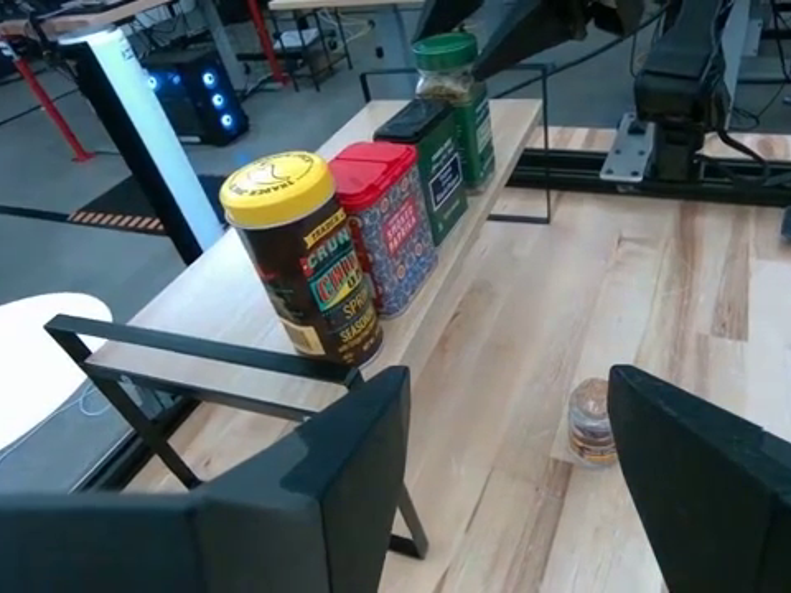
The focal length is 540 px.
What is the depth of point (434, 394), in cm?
46.1
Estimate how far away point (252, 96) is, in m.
4.00
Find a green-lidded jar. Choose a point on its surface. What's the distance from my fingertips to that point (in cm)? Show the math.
Where the fingertips would meet: pixel (517, 394), depth ≈ 11.0 cm
Green-lidded jar: pixel (444, 51), depth ≈ 34.6 cm
Forward = object depth - fingertip depth = 34.6 - 11.0 = 23.6 cm
Right of the fingertips ≈ -2.6 cm
Down from the fingertips ≈ -18.1 cm
Distance = sqrt(forward^2 + right^2 + down^2) = sqrt(23.6^2 + (-2.6)^2 + (-18.1)^2) = 29.9 cm
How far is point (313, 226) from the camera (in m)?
0.24
